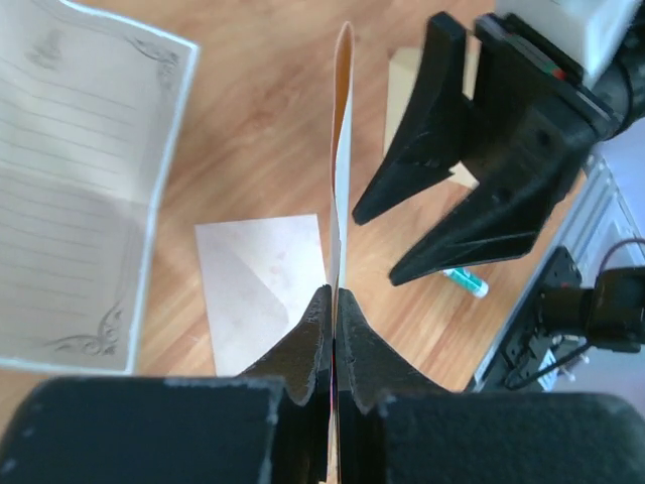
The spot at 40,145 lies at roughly 0.30m from the camera.
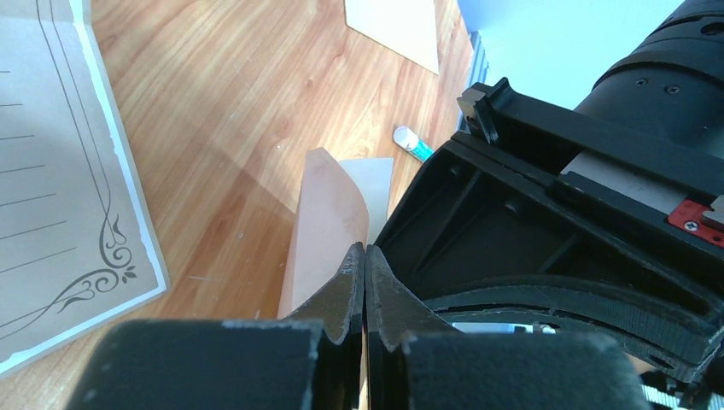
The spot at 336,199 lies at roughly 0.17m from the camera.
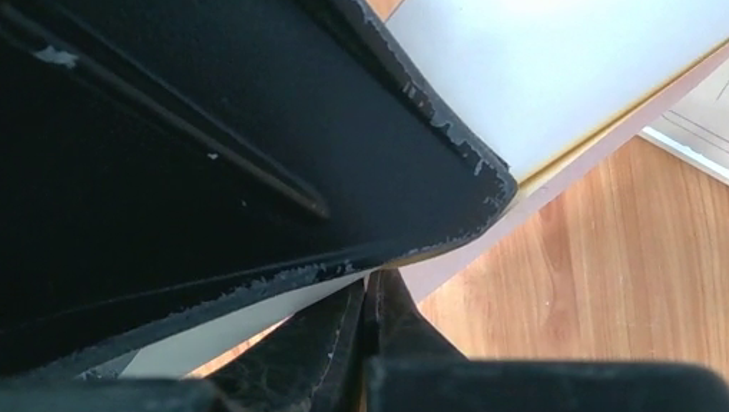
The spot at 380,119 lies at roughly 0.08m from the camera.
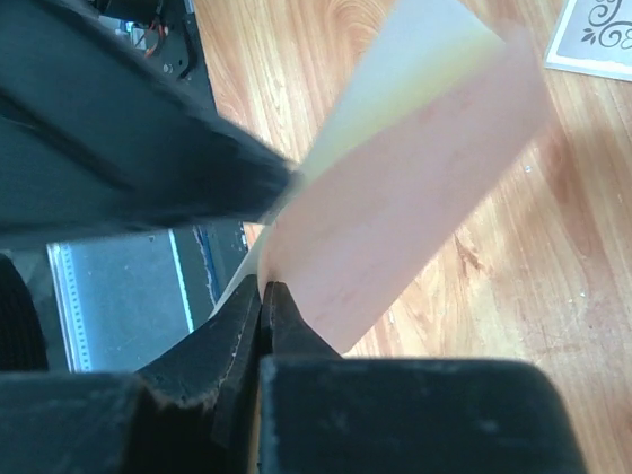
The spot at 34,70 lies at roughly 0.09m from the camera.
